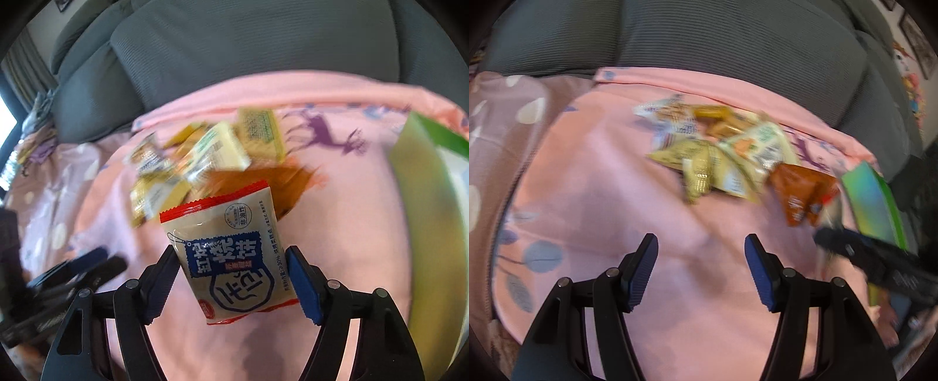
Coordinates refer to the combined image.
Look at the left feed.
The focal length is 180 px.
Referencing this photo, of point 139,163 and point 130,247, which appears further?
point 139,163

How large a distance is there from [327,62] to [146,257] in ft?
1.31

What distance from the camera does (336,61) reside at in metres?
0.21

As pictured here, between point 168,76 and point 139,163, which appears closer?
point 139,163

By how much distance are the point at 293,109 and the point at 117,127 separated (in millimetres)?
477

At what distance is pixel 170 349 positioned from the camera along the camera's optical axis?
113 millimetres

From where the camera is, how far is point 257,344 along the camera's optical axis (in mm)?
104

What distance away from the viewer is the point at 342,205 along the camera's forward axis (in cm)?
14.6

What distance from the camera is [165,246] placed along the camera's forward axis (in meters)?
0.18

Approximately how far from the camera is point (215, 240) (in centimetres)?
9.7

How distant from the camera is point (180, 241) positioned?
0.325 ft

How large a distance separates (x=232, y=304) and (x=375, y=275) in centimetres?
11.6

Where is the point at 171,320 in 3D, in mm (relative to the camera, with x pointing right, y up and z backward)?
(-56, -109, -130)

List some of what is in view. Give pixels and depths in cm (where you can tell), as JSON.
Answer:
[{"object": "cracker packet", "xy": [232, 264], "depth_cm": 9.9}, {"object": "green box", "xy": [431, 211]}, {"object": "pink sheet", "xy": [337, 223], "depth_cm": 13.9}]

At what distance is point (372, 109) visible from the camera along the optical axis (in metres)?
0.20

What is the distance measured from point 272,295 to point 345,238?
7.9 centimetres

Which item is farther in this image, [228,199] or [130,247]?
[130,247]

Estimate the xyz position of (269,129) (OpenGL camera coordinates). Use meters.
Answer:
(0.042, 0.084, -0.200)
